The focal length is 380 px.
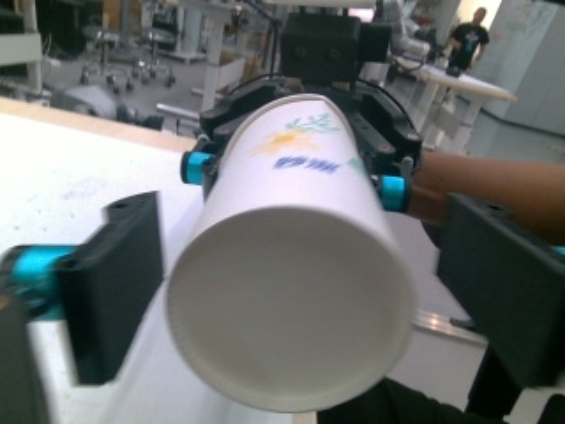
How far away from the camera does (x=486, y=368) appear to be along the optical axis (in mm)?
480

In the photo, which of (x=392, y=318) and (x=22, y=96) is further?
(x=22, y=96)

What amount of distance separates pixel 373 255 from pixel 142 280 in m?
0.054

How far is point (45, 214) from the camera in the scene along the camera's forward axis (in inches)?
12.31

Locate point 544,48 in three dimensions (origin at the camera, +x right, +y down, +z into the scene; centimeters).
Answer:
(266.3, -166.3, 397.8)

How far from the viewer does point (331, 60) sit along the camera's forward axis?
0.204m

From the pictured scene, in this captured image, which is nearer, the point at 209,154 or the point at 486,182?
the point at 209,154

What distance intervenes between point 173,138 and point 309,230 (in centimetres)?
52.4

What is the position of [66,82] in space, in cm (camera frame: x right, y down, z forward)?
(-159.2, -95.5, 273.5)

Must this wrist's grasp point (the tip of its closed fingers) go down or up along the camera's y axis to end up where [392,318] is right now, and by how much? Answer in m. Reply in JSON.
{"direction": "down", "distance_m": 0.018}

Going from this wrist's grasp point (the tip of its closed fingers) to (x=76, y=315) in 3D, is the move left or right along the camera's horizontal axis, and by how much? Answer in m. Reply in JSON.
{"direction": "left", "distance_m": 0.043}

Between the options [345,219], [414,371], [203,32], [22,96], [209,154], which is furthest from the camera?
[203,32]

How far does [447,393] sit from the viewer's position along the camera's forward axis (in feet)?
3.400

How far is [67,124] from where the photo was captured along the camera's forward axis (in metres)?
0.515

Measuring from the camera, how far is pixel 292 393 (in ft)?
0.322

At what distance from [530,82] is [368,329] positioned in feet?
16.095

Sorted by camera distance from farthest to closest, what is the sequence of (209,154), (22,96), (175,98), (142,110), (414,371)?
(175,98)
(142,110)
(22,96)
(414,371)
(209,154)

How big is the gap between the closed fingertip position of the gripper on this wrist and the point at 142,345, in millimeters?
160

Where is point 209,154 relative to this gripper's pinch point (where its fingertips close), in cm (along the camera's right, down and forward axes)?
(-4.0, -3.5, 6.8)

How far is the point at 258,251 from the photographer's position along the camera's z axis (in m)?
0.086

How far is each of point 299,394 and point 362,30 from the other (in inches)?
7.12

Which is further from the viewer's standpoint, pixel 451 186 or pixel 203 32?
pixel 203 32

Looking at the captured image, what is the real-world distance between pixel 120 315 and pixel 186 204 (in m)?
0.314

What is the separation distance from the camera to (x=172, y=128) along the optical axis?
233.4cm

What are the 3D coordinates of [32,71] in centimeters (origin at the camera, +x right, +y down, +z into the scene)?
(-160.1, -90.0, 236.8)

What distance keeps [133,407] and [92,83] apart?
3100mm

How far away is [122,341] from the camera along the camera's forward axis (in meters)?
0.080
